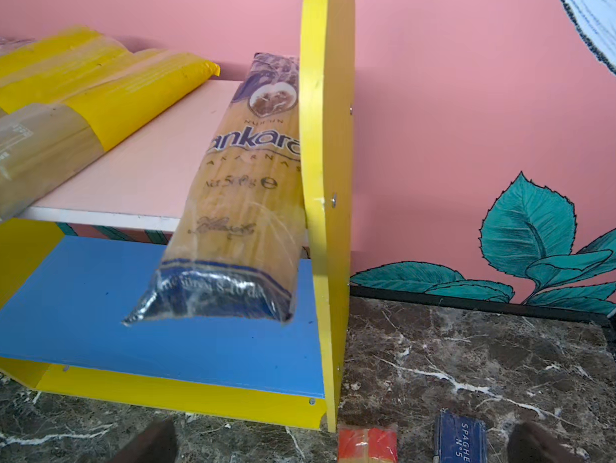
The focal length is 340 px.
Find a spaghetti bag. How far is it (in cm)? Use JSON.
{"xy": [226, 272], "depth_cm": 15.2}
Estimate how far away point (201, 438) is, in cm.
51.3
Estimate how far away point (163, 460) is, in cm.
8.9
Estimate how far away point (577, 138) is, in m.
0.449
